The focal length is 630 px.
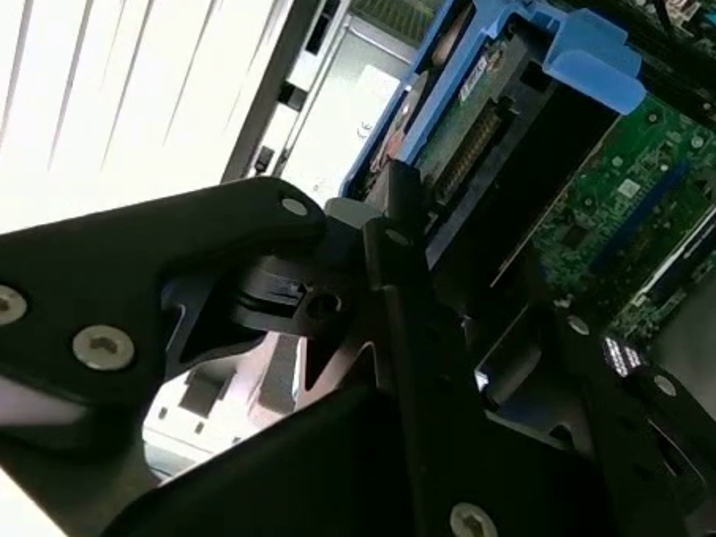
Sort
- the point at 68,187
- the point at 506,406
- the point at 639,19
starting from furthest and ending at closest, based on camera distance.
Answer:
1. the point at 68,187
2. the point at 639,19
3. the point at 506,406

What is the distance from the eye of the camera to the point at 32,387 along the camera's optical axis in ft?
0.22

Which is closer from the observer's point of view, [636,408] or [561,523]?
[561,523]

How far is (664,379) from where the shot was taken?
115 mm

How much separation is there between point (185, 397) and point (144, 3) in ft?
1.10

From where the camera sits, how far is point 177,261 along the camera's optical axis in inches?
3.49

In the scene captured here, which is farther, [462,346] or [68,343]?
[462,346]

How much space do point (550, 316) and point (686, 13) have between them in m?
0.34

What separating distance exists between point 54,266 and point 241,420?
592 millimetres

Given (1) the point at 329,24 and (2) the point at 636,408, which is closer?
(2) the point at 636,408

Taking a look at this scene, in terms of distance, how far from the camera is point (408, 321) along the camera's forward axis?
90 millimetres

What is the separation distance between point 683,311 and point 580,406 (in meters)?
0.46

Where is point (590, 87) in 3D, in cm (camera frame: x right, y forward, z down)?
(4.4, 11.5, -3.4)

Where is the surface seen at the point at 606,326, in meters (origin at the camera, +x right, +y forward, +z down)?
(0.177, 0.435, 0.041)

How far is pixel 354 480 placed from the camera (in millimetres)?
72

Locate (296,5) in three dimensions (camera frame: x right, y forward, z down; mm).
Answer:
(-26, 272, -114)

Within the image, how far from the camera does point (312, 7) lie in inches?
10.74

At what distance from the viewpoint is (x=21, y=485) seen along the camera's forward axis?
6.6 centimetres

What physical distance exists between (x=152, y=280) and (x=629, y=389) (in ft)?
0.28

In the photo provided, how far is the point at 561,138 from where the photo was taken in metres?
0.12

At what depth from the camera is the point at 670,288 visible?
486mm

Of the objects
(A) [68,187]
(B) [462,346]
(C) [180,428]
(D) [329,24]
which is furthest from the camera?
(C) [180,428]

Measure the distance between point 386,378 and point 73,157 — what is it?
49.7 centimetres
